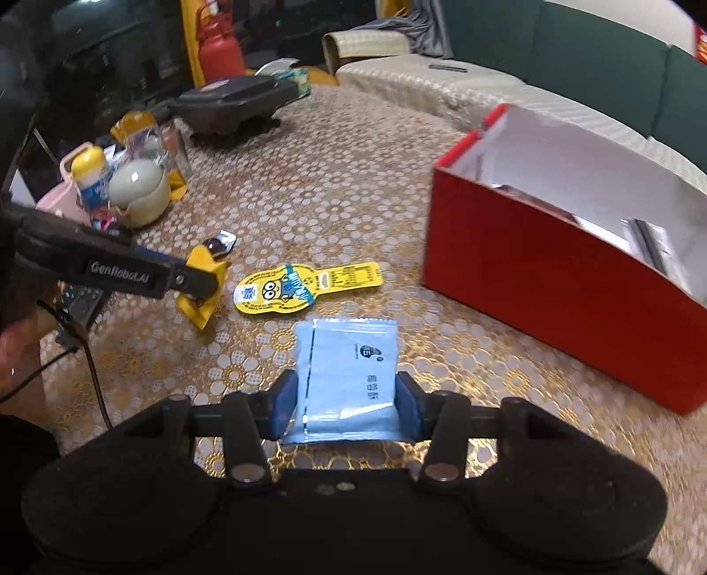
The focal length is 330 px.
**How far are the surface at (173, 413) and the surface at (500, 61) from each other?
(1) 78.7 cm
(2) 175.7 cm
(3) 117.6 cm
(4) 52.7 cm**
(2)

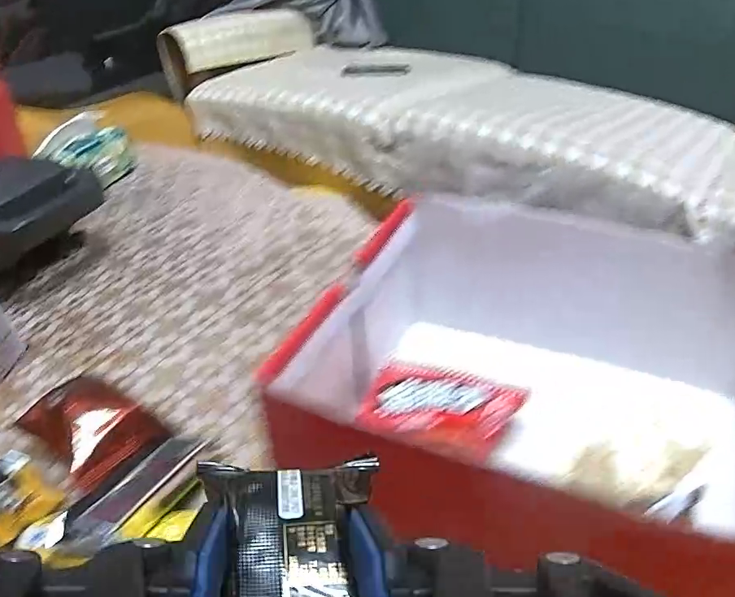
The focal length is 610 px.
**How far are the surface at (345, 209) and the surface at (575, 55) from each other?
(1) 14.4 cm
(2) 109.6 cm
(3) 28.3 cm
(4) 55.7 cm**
(2)

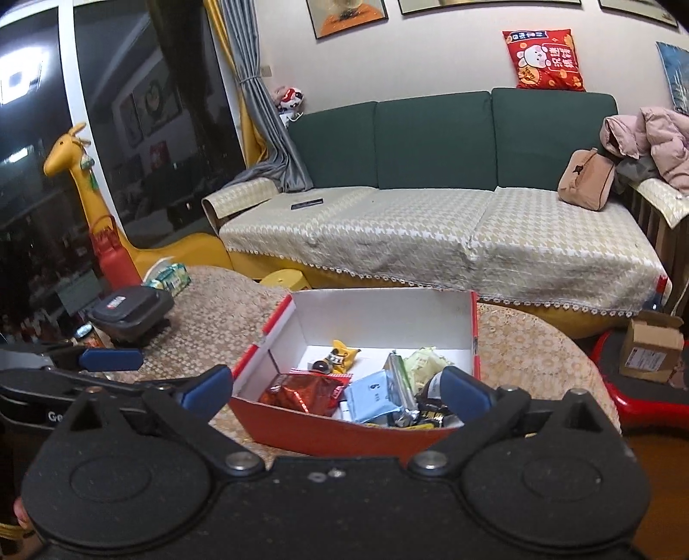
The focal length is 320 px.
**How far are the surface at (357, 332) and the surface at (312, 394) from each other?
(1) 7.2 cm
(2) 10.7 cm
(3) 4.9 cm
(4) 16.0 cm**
(4)

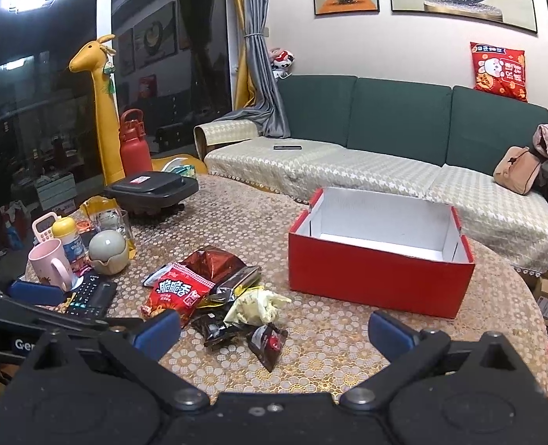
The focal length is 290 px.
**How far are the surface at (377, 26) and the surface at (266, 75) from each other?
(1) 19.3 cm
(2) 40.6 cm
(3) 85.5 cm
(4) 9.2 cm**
(3)

